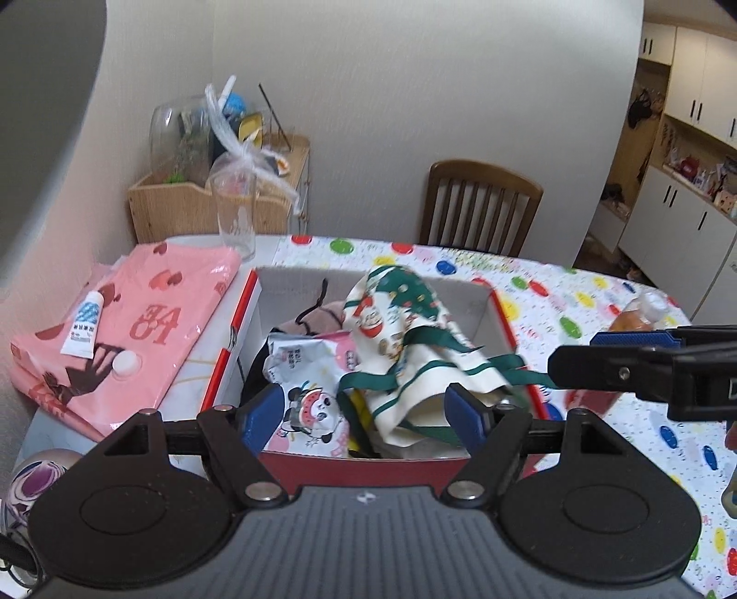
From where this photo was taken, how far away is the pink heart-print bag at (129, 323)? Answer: Looks like 0.408 meters.
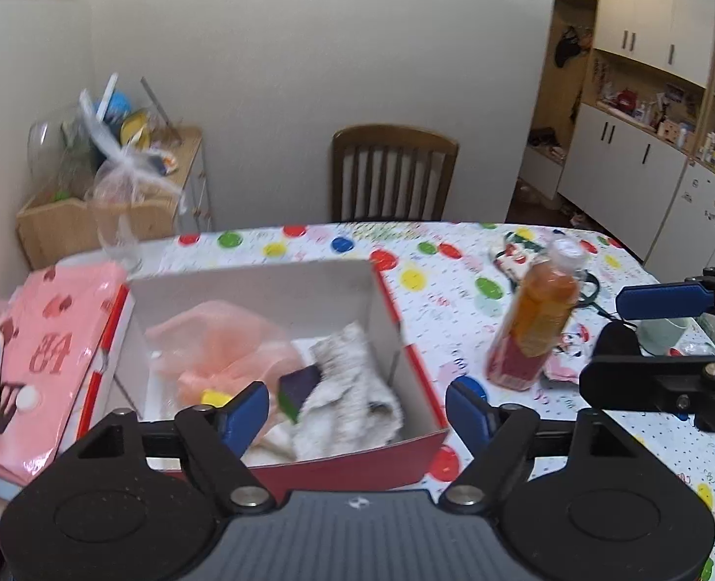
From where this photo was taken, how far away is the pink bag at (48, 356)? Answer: Looks like 0.346 meters.
